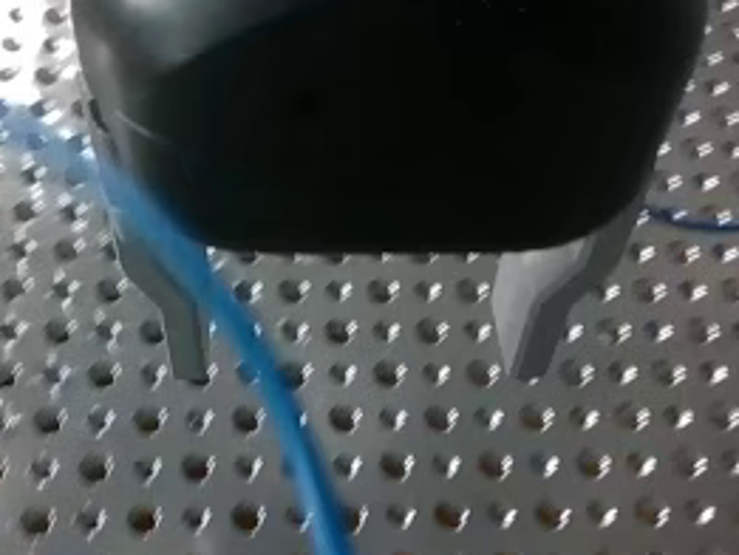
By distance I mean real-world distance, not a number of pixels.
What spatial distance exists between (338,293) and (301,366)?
0.028 metres

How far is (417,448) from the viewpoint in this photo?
24.7 centimetres

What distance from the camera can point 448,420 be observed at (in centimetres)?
25.2

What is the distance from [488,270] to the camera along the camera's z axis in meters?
0.280

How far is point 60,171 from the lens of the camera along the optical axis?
0.915 feet

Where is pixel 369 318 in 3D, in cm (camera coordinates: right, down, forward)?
(0.0, 1.3, 26.6)

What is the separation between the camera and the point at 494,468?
24.6 centimetres

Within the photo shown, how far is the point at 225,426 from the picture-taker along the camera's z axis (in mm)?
242

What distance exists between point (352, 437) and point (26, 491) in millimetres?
92

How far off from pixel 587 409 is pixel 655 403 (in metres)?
0.021

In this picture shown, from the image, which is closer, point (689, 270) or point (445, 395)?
point (445, 395)

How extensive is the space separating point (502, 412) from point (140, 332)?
4.35 inches

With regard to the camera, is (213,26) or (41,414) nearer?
(213,26)

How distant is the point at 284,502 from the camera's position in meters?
0.234

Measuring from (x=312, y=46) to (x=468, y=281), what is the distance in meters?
0.207

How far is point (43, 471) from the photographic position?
0.229 metres

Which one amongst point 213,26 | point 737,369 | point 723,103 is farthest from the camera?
point 723,103

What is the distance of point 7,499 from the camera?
0.734 feet

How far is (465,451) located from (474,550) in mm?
28

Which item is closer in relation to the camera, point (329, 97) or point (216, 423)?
point (329, 97)

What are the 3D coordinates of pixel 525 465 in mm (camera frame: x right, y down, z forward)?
(44, 54, 248)

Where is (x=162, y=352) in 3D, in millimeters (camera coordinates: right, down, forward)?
(-62, 22, 251)

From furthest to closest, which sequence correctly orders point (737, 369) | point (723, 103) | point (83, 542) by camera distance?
point (723, 103) > point (737, 369) > point (83, 542)
